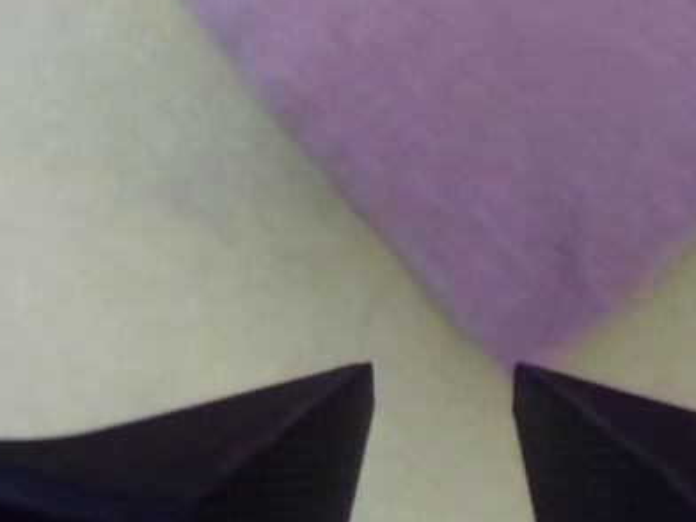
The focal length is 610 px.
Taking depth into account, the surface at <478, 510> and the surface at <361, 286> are 71 mm apart.
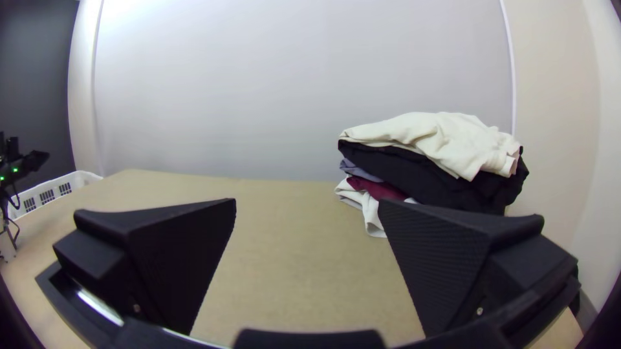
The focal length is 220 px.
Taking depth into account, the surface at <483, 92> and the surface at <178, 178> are 1017 mm apart.
